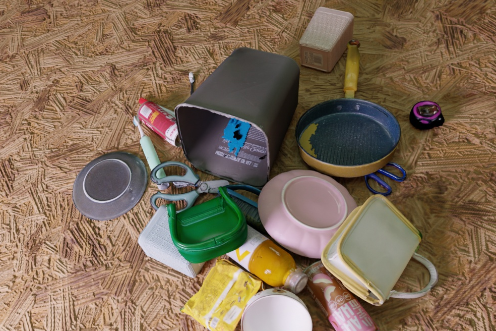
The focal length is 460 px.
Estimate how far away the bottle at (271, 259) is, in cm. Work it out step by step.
Edge pixels: (243, 243), (303, 288)
Actual span: about 13.3 cm
Span in the image = sqrt((303 - 243)^2 + (288 - 243)^2) = 75 px
Depth = focal length * actual span / span in the image = 460 * 13.3 / 75 = 81.6 cm
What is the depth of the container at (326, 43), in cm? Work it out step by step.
Edge pixels: (341, 10), (310, 68)
Actual span: about 14.9 cm
Span in the image = sqrt((341 - 310)^2 + (68 - 10)^2) = 66 px
Depth = focal length * actual span / span in the image = 460 * 14.9 / 66 = 103.8 cm
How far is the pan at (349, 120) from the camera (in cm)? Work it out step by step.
Edge pixels: (350, 40), (349, 177)
Actual span: about 28.3 cm
Span in the image = sqrt((350 - 349)^2 + (177 - 40)^2) = 137 px
Depth = focal length * actual span / span in the image = 460 * 28.3 / 137 = 95.0 cm
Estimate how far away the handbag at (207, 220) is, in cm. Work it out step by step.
Edge pixels: (171, 238), (243, 215)
Actual span: about 13.2 cm
Span in the image = sqrt((243 - 171)^2 + (238 - 215)^2) = 76 px
Depth = focal length * actual span / span in the image = 460 * 13.2 / 76 = 79.9 cm
